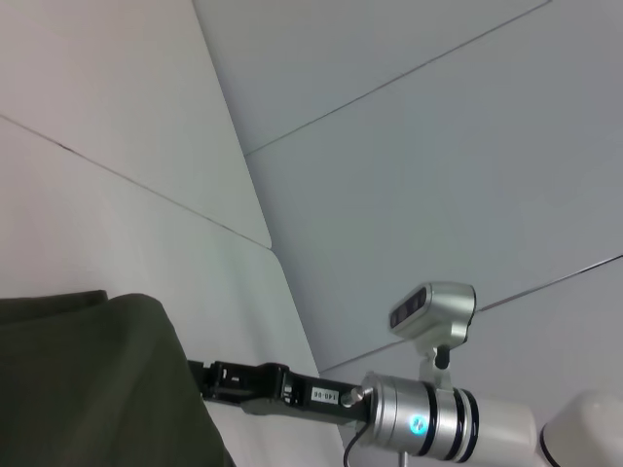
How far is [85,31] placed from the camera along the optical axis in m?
0.63

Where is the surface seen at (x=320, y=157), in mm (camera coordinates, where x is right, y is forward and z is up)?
(25, 962, 131)

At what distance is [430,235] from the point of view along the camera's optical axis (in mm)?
879

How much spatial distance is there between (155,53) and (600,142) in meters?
0.62

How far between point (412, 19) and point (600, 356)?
22.39 inches

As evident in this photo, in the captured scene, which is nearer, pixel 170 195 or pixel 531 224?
pixel 170 195

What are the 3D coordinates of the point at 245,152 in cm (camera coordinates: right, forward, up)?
(-10.1, 101.2, 14.6)

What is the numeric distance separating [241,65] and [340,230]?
1.158 ft

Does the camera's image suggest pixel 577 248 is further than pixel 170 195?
Yes

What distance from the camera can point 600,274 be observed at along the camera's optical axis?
0.79 meters

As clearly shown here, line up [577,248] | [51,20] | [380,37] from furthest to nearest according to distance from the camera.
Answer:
[380,37] > [577,248] > [51,20]

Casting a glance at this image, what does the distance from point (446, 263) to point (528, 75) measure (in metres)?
0.30

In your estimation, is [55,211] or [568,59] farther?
[568,59]

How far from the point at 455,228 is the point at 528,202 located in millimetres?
105

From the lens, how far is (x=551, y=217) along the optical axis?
82.6 centimetres

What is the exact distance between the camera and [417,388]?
1.633 feet

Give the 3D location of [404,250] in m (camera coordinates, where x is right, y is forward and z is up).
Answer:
(0.149, 0.889, -0.020)

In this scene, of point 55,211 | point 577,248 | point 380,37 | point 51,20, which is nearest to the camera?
point 55,211

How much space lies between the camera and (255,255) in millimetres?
835

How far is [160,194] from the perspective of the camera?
0.63m

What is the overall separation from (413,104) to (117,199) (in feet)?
1.76

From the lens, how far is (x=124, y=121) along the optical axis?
0.63m

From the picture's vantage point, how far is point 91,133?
0.55 metres
